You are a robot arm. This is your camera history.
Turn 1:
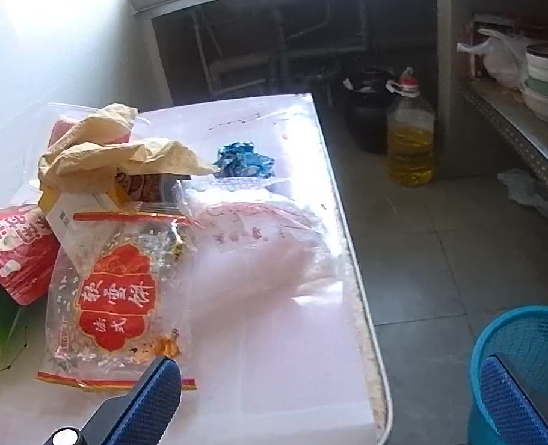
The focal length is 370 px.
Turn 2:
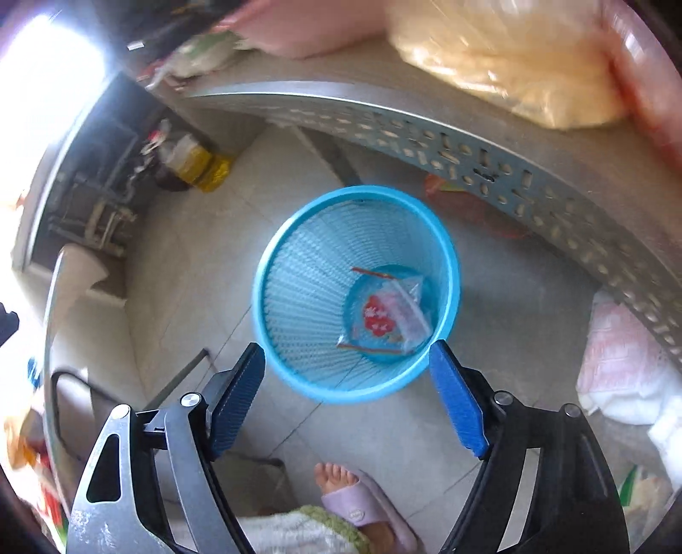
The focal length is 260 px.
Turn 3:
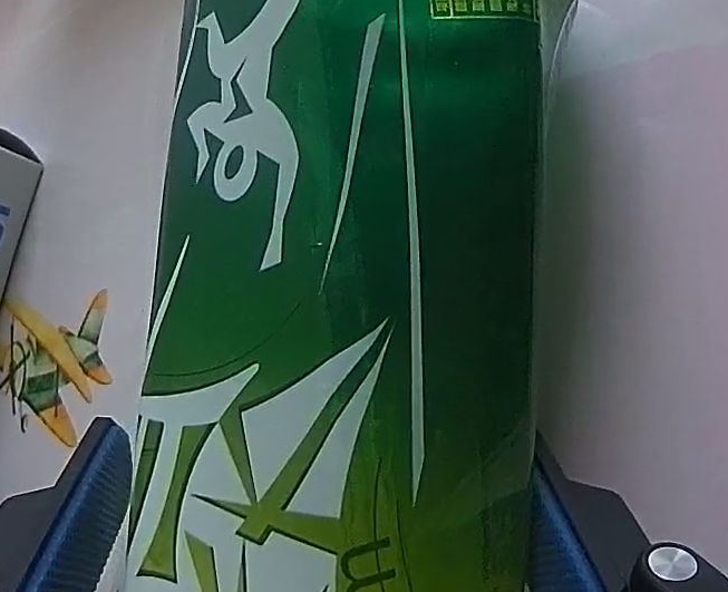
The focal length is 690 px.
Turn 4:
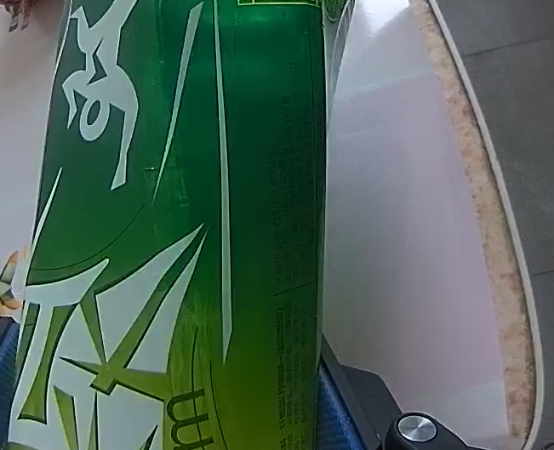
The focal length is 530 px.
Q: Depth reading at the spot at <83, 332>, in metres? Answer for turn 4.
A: 0.08
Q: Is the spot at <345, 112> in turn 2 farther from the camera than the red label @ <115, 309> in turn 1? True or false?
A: false
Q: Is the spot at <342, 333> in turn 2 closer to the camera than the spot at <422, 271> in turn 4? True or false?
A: false
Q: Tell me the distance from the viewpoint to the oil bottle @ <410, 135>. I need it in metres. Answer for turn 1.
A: 1.07
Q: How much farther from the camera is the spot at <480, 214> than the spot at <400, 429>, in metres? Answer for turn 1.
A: 0.41
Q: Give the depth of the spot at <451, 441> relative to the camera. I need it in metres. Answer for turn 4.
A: 0.08
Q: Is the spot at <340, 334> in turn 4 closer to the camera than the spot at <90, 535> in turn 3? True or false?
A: false
